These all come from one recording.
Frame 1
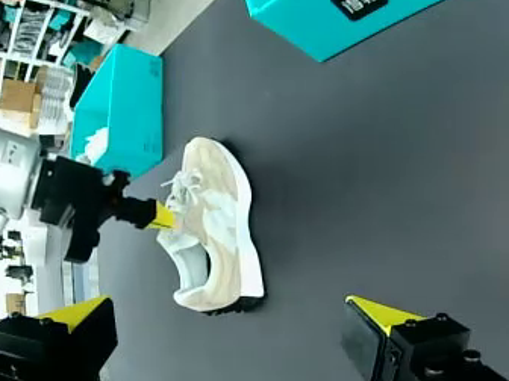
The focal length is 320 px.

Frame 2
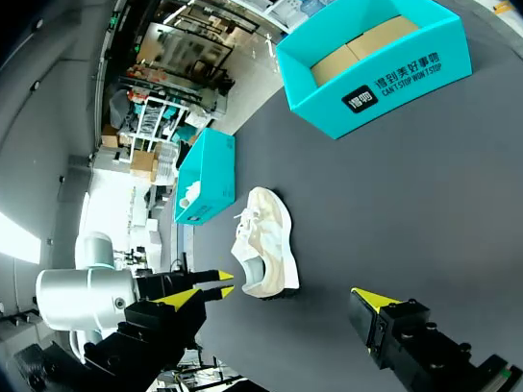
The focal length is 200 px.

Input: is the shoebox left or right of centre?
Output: right
